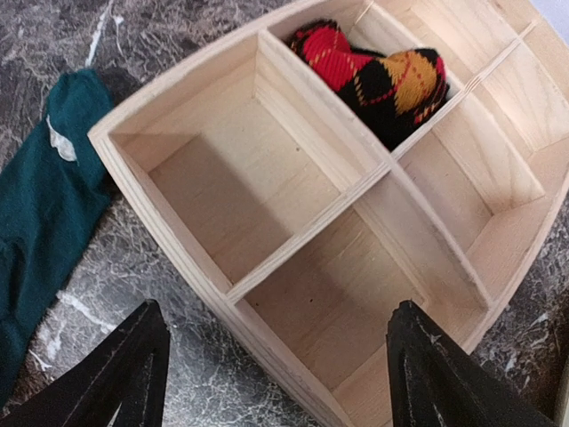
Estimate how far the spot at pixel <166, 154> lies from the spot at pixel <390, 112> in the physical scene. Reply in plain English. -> The distance separating the spot at pixel <390, 112> and the spot at pixel <166, 154> is roughly 11 centimetres.
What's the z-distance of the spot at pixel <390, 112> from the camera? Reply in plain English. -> In this image, the depth of the spot at pixel <390, 112> is roughly 13 centimetres.
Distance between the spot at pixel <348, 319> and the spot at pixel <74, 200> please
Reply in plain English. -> The distance of the spot at pixel <348, 319> from the spot at pixel <74, 200> is about 15 centimetres.
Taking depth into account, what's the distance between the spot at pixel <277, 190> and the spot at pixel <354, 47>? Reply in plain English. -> A string stretched from the spot at pixel <277, 190> to the spot at pixel <354, 47> would measure 9 centimetres.
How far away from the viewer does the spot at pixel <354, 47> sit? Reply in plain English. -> The spot at pixel <354, 47> appears at a camera distance of 15 centimetres.
